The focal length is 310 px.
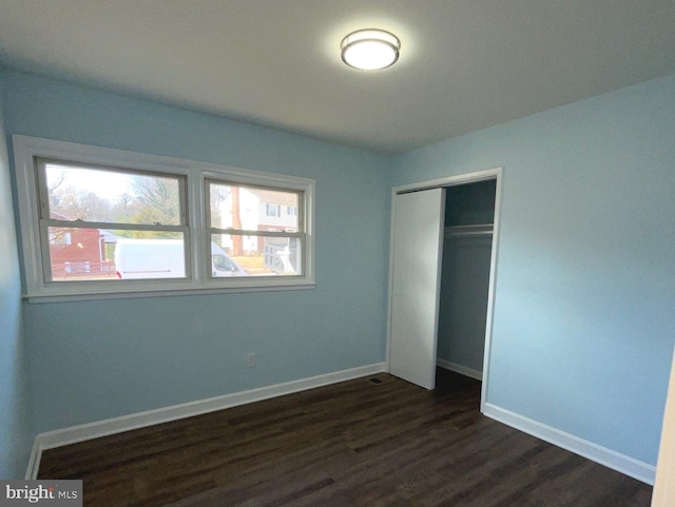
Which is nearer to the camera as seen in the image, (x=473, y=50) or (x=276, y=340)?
(x=473, y=50)

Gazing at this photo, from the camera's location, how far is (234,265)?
9.48ft

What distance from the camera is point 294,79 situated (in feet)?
6.65

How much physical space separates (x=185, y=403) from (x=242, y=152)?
86.6 inches

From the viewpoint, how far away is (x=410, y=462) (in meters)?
2.14

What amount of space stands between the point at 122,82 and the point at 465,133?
2.75 metres

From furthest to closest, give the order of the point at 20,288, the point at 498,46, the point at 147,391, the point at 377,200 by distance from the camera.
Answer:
the point at 377,200
the point at 147,391
the point at 20,288
the point at 498,46

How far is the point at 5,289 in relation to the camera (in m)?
1.60

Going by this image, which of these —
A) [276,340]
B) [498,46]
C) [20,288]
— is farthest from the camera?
[276,340]

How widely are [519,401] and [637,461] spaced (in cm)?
72

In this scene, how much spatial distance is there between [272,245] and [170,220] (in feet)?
3.03

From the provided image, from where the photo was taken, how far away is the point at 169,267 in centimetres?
258

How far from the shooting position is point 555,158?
2.35 m

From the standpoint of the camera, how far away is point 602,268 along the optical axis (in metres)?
2.13

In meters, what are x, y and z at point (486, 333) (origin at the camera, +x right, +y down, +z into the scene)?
(1.31, 0.70, 2.75)

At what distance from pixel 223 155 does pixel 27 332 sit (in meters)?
1.84

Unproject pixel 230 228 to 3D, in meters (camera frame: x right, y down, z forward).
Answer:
(-0.97, -0.23, 2.84)

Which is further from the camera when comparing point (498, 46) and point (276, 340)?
point (276, 340)

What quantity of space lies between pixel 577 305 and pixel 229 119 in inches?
122

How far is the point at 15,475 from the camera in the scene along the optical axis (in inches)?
62.3

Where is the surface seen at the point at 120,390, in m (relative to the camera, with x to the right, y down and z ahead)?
(-1.64, 1.04, 2.37)

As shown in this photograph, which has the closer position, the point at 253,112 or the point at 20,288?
the point at 20,288

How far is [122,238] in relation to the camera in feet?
7.85
